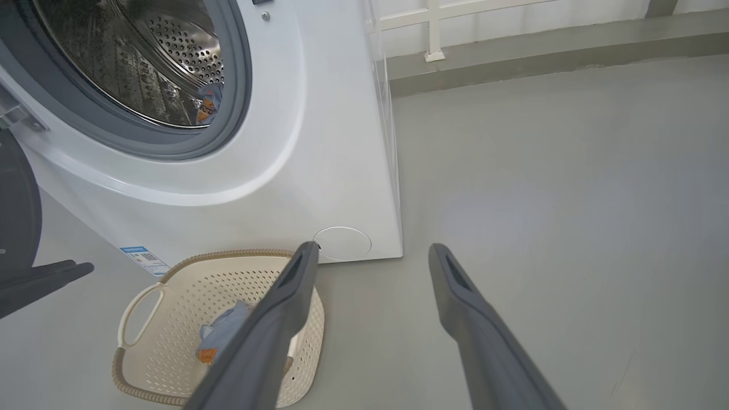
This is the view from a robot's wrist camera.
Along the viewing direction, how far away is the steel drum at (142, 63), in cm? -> 58cm
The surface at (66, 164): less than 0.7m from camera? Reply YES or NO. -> YES
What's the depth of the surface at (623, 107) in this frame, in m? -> 0.71m
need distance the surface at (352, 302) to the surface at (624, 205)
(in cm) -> 55cm
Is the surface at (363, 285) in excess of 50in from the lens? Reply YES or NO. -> NO
